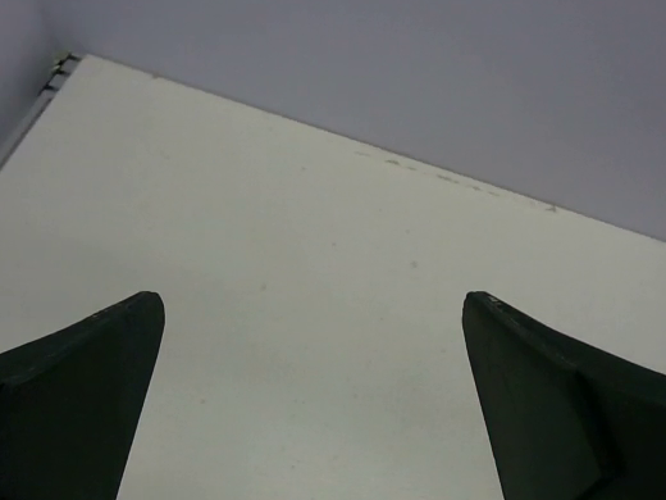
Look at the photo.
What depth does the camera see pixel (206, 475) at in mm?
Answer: 435 millimeters
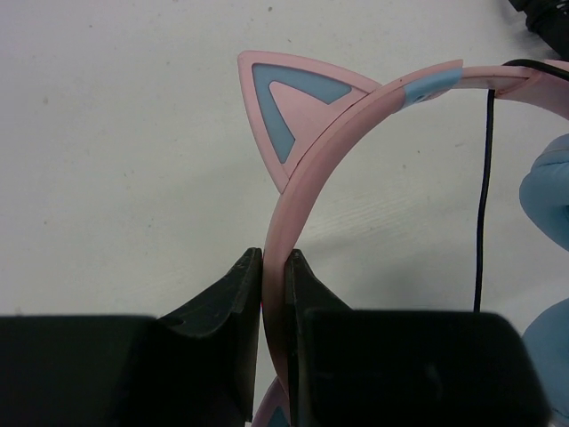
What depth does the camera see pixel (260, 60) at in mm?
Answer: 119 millimeters
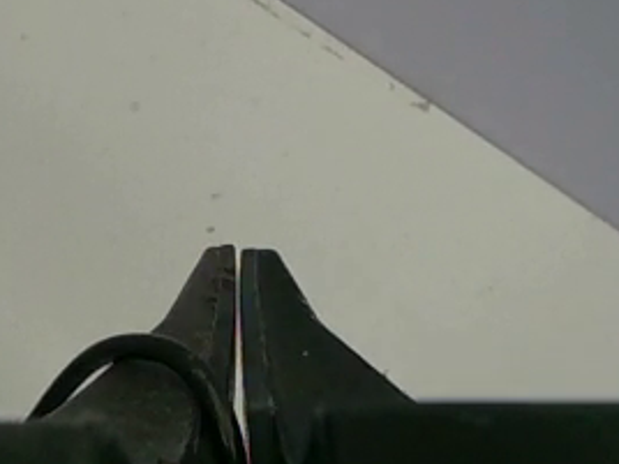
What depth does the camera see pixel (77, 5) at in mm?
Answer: 679 millimeters
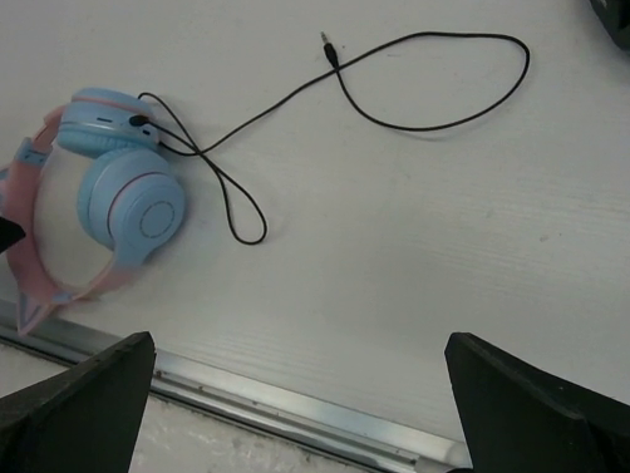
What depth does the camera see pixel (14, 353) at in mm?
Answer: 469 millimeters
